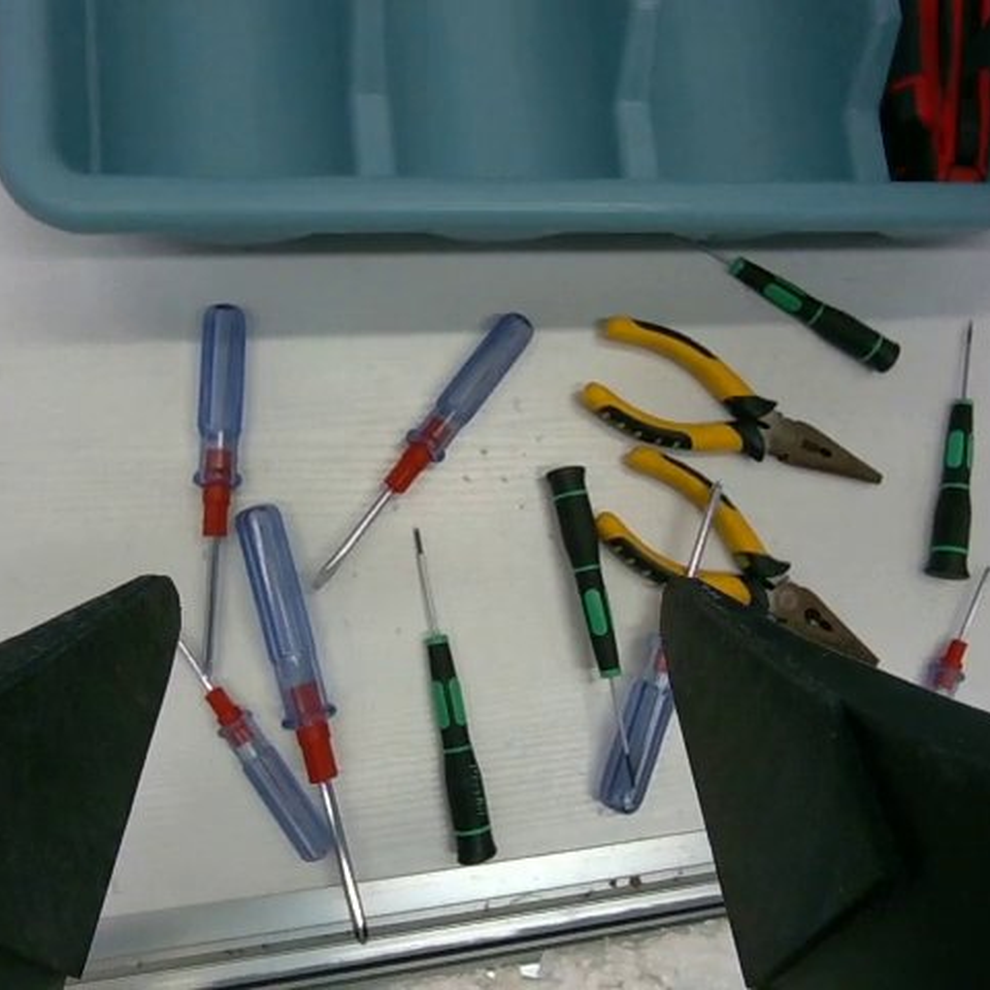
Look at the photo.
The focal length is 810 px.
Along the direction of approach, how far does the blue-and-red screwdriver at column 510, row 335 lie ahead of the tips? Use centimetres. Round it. 22 centimetres
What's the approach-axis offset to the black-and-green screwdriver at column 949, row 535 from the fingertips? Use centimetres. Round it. 17 centimetres
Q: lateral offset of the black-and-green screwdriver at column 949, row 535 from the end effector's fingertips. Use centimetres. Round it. right 26 centimetres
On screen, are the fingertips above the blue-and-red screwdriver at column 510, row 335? no
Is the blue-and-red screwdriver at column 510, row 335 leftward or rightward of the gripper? right
